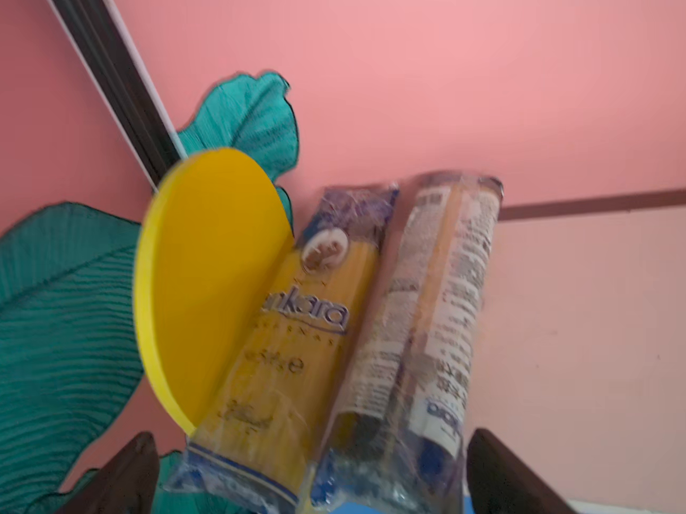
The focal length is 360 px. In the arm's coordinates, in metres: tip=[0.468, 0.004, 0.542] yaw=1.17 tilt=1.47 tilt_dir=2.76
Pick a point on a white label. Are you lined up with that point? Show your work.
White label: pixel (438, 403)
Going straight down, the gripper lands: below the image
Offset right in the image ≈ 0.046 m
Offset up in the image ≈ 0.058 m
Image right, in the arm's axes = (cos(yaw), sin(yaw)) = (cos(1.17), sin(1.17)) = (0.390, 0.921)
Image up, in the arm's axes = (-sin(yaw), cos(yaw)) = (-0.921, 0.390)
Move = offset right · image right + offset up · image up = 0.046 · (0.390, 0.921) + 0.058 · (-0.921, 0.390) = (-0.035, 0.065) m
New position = tip + move = (0.468, 0.004) + (-0.035, 0.065) = (0.433, 0.069) m
Length of the move = √((-0.035)² + 0.065²) = 0.074 m
Lined up (within 0.02 m)? 0.074 ≥ 0.02, so no
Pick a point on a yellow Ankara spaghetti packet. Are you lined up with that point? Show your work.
Yellow Ankara spaghetti packet: pixel (254, 442)
Going straight down, the gripper lands: below the image
Offset right in the image ≈ -0.051 m
Offset up in the image ≈ 0.053 m
Image right, in the arm's axes = (cos(yaw), sin(yaw)) = (cos(1.17), sin(1.17)) = (0.390, 0.921)
Image up, in the arm's axes = (-sin(yaw), cos(yaw)) = (-0.921, 0.390)
Move = offset right · image right + offset up · image up = -0.051 · (0.390, 0.921) + 0.053 · (-0.921, 0.390) = (-0.069, -0.026) m
New position = tip + move = (0.468, 0.004) + (-0.069, -0.026) = (0.399, -0.022) m
Length of the move = √((-0.069)² + (-0.026)²) = 0.074 m
Lined up (within 0.02 m)? 0.074 ≥ 0.02, so no
